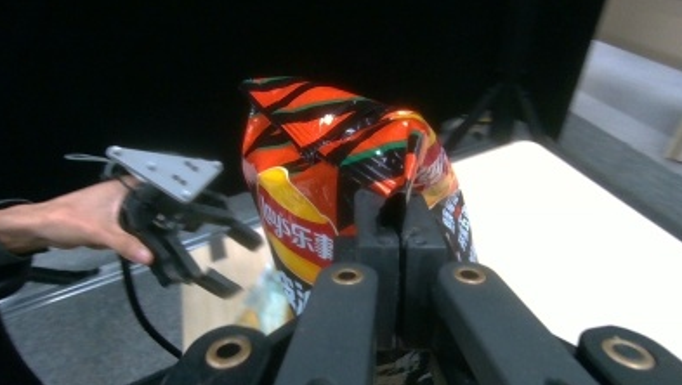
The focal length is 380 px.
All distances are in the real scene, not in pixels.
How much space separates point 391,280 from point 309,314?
0.025 m

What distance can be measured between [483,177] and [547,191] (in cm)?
9.0

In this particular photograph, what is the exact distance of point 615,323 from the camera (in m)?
0.383

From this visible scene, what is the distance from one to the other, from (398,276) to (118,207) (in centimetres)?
33.5

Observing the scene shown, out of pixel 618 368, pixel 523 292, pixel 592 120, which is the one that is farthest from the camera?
pixel 592 120

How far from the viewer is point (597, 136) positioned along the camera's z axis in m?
1.717

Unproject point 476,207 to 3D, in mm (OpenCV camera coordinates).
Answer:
(190, 21, 524)

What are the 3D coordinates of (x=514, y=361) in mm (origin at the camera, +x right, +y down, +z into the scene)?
(23, 23, 50)

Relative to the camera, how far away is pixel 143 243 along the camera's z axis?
1.133ft

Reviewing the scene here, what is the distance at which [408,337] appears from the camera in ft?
0.270

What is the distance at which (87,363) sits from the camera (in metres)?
1.049

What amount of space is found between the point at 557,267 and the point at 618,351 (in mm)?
447

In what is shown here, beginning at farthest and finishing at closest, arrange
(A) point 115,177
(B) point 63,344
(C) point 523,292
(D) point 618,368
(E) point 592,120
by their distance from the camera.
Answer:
(E) point 592,120 → (B) point 63,344 → (C) point 523,292 → (A) point 115,177 → (D) point 618,368

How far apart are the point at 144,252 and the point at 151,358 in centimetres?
87.1

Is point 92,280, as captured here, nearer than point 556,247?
No

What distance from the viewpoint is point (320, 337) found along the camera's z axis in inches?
2.19

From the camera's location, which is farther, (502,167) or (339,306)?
(502,167)

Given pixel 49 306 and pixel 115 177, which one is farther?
pixel 49 306

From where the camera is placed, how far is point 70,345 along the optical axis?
1.090 m

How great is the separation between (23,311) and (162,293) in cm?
42.9

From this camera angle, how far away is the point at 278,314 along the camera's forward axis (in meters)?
0.382

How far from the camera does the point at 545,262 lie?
446 millimetres

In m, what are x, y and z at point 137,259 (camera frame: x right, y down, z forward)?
(-0.182, 0.060, 0.341)
